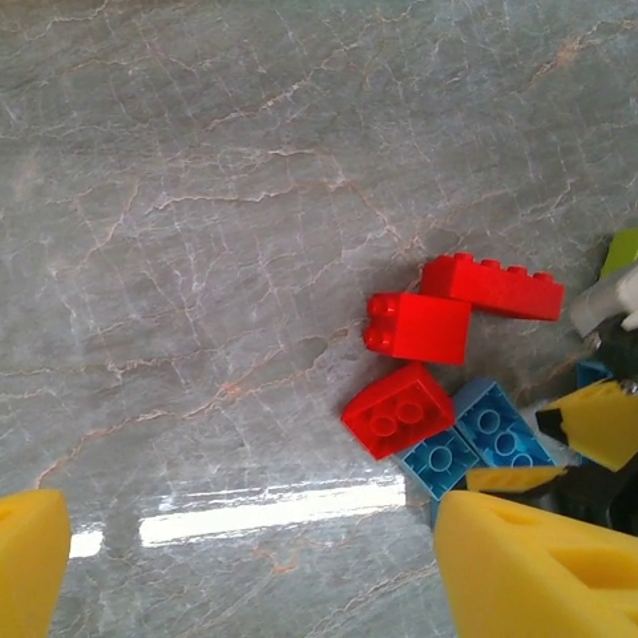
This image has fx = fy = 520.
Horizontal move in the image needed to bring the lime green lego at <633, 242> to the red lego at <406, 406>: left.
The gripper backs away from the small blue brick at <488, 422> by moving to the left.
the on-screen vertical direction for getting the lime green lego at <633, 242> to the red lego at <406, 406> is down
The answer for where the small blue brick at <488, 422> is vertically in the image relative to the lime green lego at <633, 242> is down.
